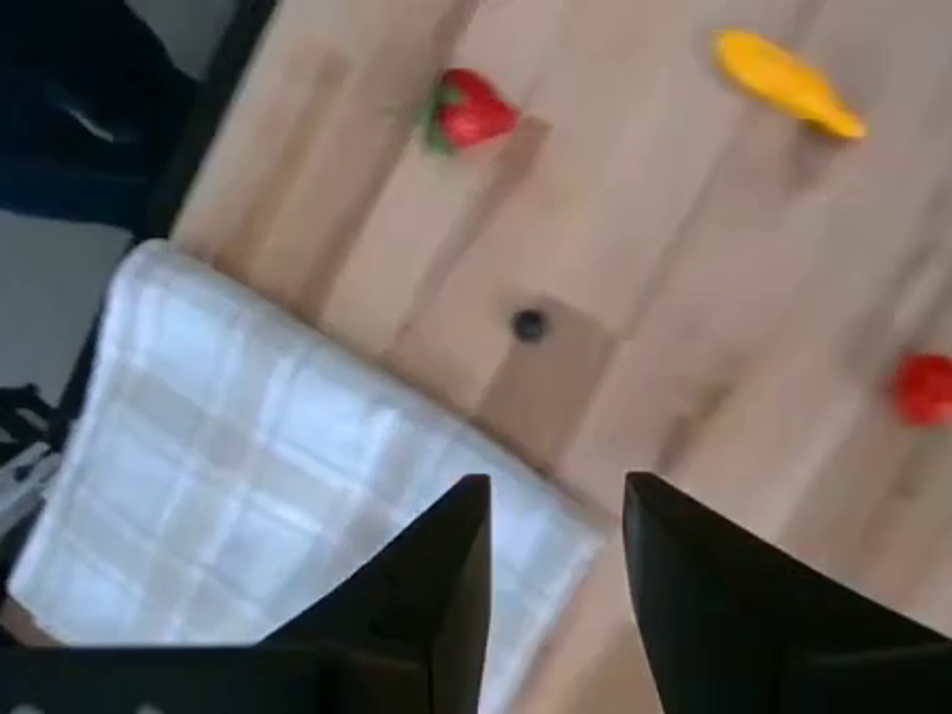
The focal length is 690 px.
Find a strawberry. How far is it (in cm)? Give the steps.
Pixel: (470, 115)
Opposite edges: (432, 146), (492, 86)
Size in pixels = sqrt((492 - 432)^2 + (146 - 86)^2) = 85 px
Real size ≈ 3.5 cm
Depth = focal length * real size / size in pixels = 690 * 3.5 / 85 = 28.4 cm
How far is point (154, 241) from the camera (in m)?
0.327
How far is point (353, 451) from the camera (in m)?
0.294
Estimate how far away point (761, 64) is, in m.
0.260
